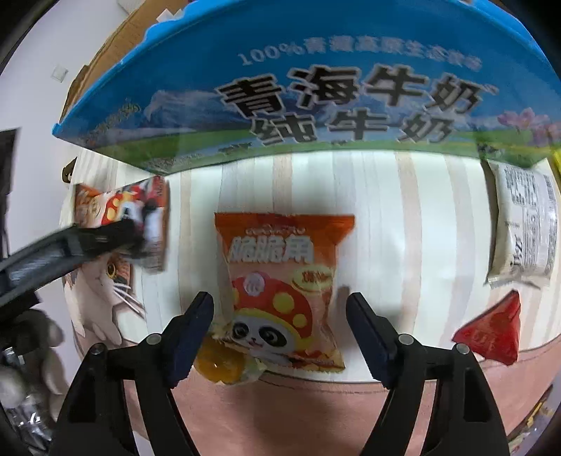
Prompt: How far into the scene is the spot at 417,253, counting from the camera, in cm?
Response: about 10.4cm

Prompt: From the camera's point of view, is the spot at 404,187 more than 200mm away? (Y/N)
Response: N

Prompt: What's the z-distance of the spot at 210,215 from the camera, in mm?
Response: about 134mm

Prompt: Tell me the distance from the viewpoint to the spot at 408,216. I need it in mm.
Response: about 106mm

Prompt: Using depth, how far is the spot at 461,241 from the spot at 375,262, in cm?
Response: about 5.8cm

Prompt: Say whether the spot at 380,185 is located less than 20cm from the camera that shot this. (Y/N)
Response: Y

